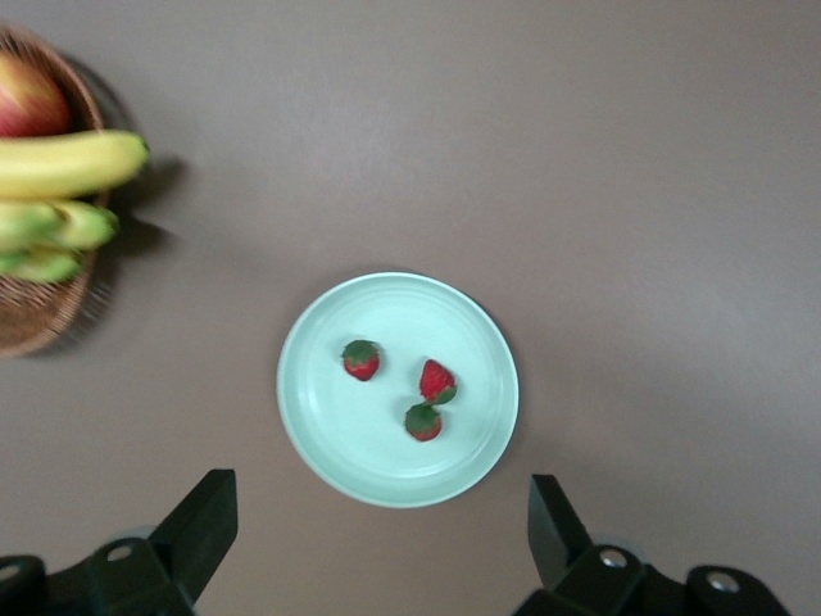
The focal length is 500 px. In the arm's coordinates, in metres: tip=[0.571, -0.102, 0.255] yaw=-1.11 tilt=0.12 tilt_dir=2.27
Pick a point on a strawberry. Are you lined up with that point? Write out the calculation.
Strawberry: pixel (361, 356)
Going straight down, the gripper lands at: (437, 351)
Gap right in the picture ≈ -0.060 m
Gap up in the picture ≈ 0.001 m
Picture right, in the arm's axes = (cos(yaw), sin(yaw)) = (cos(-1.11), sin(-1.11)) = (0.445, -0.896)
Picture up, in the arm's axes = (-sin(yaw), cos(yaw)) = (0.896, 0.445)
Move = gap right × picture right + gap up × picture up = -0.060 × (0.445, -0.896) + 0.001 × (0.896, 0.445) = (-0.026, 0.054) m
Target = tip + move = (0.571, -0.102) + (-0.026, 0.054) = (0.545, -0.048) m
Length of the move = √((-0.026)² + 0.054²) = 0.060 m
Lined up (within 0.02 m)? 0.060 ≥ 0.02, so no
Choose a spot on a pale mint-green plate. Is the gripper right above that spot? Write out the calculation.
Pale mint-green plate: pixel (343, 420)
Going straight down, the gripper lands at: (437, 351)
Gap right in the picture ≈ -0.084 m
Gap up in the picture ≈ -0.062 m
Picture right, in the arm's axes = (cos(yaw), sin(yaw)) = (cos(-1.11), sin(-1.11)) = (0.445, -0.896)
Picture up, in the arm's axes = (-sin(yaw), cos(yaw)) = (0.896, 0.445)
Move = gap right × picture right + gap up × picture up = -0.084 × (0.445, -0.896) + (-0.062) × (0.896, 0.445) = (-0.093, 0.048) m
Target = tip + move = (0.571, -0.102) + (-0.093, 0.048) = (0.478, -0.054) m
Length of the move = √((-0.093)² + 0.048²) = 0.105 m
Lined up (within 0.02 m)? 0.105 ≥ 0.02, so no
